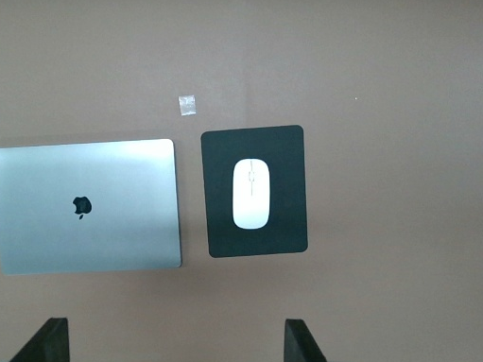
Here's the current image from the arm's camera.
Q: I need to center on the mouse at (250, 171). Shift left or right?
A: right
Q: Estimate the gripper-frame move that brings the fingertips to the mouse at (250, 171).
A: 0.091m to the right / 0.053m up / 0.432m forward
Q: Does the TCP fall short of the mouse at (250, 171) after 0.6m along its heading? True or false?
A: false
